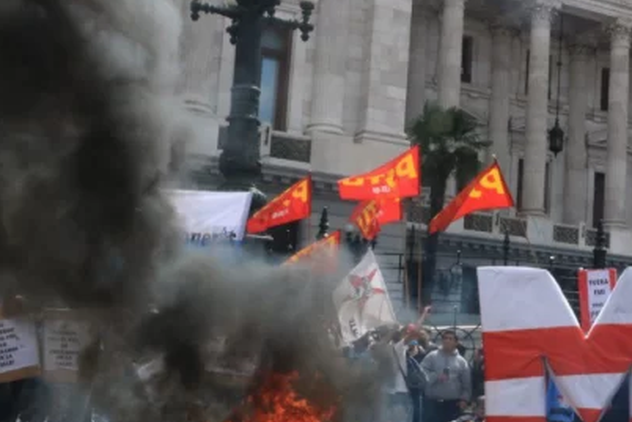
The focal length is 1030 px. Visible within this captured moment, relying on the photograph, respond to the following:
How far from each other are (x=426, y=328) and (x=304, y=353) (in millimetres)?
5663

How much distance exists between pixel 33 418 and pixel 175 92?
14.3 ft

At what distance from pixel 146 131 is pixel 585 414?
4081 mm

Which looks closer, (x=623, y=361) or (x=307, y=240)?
(x=623, y=361)

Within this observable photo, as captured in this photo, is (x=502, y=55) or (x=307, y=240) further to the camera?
(x=502, y=55)

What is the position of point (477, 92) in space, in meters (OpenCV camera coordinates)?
(5.78, -4.26, 36.70)

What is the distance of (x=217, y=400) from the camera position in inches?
311

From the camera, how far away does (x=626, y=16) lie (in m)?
35.0

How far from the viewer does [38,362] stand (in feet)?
34.7

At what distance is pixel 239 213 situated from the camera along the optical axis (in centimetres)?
1043

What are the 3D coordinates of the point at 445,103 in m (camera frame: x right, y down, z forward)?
(4.10, -3.41, 32.40)

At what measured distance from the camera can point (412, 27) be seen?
35.5 m

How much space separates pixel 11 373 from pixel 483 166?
2061 cm

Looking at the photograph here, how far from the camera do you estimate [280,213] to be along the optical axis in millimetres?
14504

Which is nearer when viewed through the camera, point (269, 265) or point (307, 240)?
point (269, 265)

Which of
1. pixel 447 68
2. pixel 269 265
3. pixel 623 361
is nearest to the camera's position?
pixel 623 361

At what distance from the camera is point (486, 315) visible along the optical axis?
7519mm

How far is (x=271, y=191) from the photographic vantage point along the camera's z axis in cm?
2671

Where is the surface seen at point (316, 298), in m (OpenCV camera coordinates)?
(0.01, 0.80, 9.37)

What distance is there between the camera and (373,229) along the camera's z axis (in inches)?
640

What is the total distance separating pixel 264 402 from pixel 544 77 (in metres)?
28.3

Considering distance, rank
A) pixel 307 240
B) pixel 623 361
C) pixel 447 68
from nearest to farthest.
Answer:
pixel 623 361 → pixel 307 240 → pixel 447 68

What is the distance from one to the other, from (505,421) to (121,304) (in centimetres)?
314
